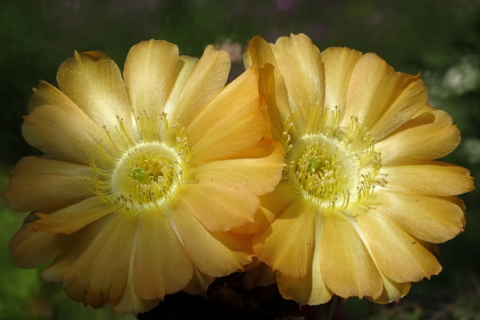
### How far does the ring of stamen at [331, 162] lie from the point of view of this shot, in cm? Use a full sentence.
From the lens, the ring of stamen at [331, 162] is about 18.5 cm away.

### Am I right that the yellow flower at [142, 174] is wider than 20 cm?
no

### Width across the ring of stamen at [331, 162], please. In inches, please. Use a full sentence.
A grasp on the ring of stamen at [331, 162] requires a jaw opening of about 1.0 in.

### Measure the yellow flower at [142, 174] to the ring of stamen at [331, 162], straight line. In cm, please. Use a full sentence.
The estimated distance from the ring of stamen at [331, 162] to the yellow flower at [142, 174] is 5.2 cm.

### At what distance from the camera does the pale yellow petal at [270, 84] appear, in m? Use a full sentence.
The z-distance from the camera to the pale yellow petal at [270, 84] is 0.157 m.

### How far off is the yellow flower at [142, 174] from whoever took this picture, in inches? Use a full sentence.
From the lens, the yellow flower at [142, 174] is about 6.8 in away.

